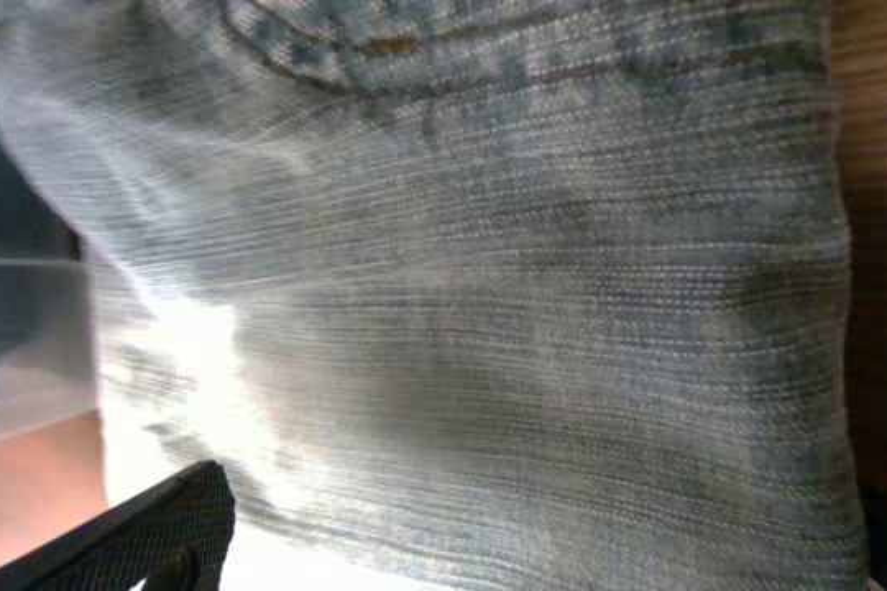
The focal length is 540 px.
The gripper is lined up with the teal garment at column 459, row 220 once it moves 4 mm to the left and 48 mm up.
